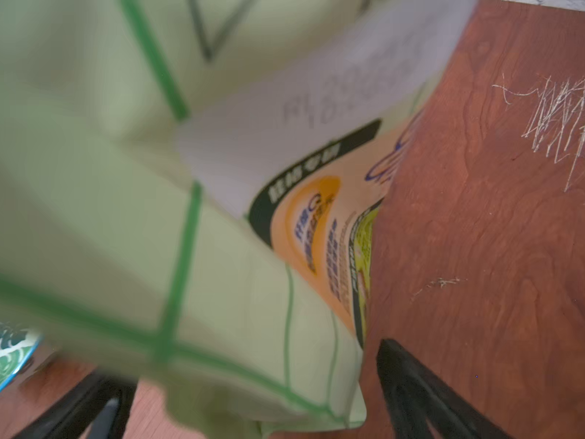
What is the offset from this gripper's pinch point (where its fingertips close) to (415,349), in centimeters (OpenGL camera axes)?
(9.2, -3.1, -8.2)

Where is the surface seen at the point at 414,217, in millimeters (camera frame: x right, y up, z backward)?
(101, 2, -222)

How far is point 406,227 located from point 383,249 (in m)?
0.03

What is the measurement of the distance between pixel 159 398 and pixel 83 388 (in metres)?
0.12

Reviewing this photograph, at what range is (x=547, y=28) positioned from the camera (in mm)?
339

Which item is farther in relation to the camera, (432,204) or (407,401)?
(432,204)

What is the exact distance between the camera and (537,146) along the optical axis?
253 mm

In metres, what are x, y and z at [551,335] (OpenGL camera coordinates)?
(0.163, -0.069, -0.181)

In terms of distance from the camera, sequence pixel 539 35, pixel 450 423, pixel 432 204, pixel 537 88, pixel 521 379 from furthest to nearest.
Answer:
pixel 539 35, pixel 537 88, pixel 432 204, pixel 521 379, pixel 450 423

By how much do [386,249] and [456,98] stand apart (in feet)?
0.63

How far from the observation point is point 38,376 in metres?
0.16

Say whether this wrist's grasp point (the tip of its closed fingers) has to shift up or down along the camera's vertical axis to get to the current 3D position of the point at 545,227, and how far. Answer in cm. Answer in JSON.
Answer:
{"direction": "up", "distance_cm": 4.4}

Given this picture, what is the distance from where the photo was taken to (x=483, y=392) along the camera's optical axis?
0.546ft

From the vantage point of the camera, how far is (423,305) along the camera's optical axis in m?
0.19

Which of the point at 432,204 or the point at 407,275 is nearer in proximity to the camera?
the point at 407,275

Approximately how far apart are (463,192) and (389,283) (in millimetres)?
105

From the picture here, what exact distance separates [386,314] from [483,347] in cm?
5.9

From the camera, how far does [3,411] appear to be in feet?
0.51

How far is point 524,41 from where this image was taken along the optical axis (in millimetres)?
330

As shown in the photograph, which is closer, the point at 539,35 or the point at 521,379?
the point at 521,379

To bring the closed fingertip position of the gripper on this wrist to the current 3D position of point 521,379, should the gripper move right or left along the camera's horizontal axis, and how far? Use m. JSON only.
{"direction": "right", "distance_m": 0.149}

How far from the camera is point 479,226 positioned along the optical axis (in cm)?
21.7

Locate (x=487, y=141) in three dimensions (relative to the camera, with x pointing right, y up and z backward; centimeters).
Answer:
(18.2, 7.0, -25.8)

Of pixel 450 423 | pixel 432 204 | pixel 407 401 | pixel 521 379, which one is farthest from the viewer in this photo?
pixel 432 204

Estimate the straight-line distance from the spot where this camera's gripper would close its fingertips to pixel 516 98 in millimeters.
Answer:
347

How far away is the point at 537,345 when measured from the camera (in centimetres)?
17.8

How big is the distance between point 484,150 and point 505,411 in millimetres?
195
